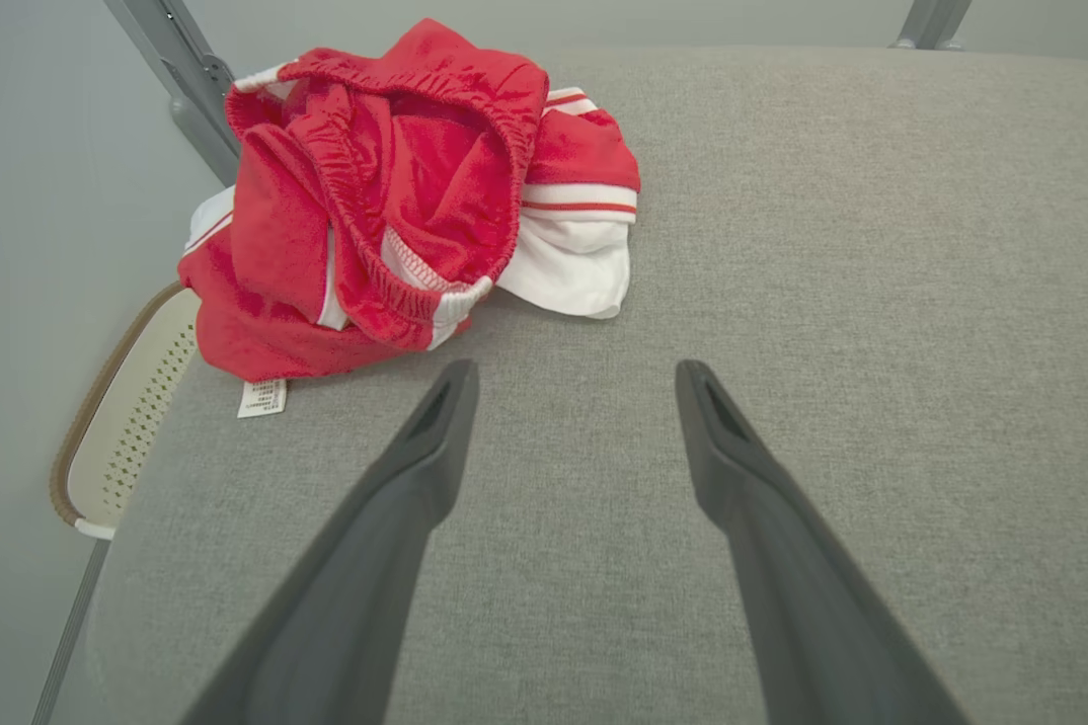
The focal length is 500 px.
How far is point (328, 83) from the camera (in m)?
0.23
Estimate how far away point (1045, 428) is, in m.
0.21
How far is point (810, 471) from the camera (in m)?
0.21
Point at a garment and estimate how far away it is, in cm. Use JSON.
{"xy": [390, 203], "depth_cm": 19.4}
